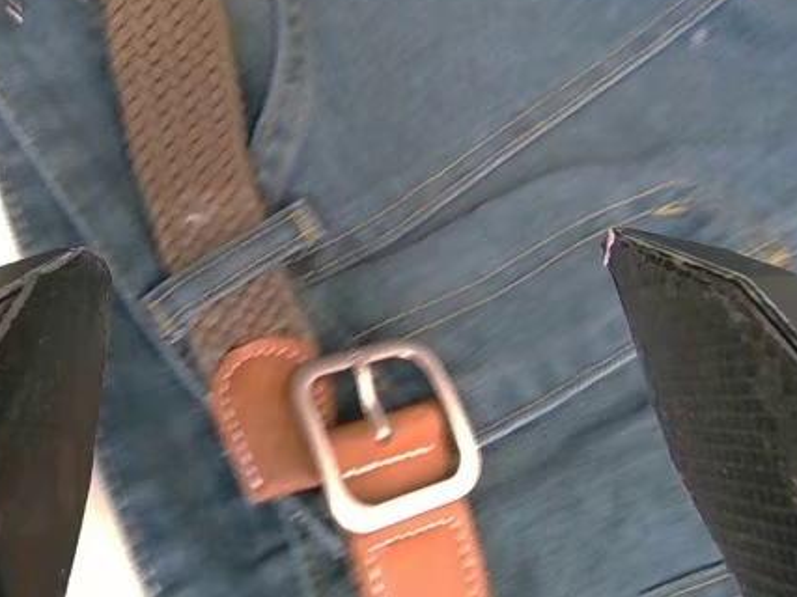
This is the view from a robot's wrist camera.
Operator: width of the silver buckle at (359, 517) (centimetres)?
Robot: 3 centimetres
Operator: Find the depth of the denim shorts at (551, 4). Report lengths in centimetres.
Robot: 24 centimetres
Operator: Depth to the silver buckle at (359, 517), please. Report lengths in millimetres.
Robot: 145 millimetres
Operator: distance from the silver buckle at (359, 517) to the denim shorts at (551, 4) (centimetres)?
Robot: 17 centimetres
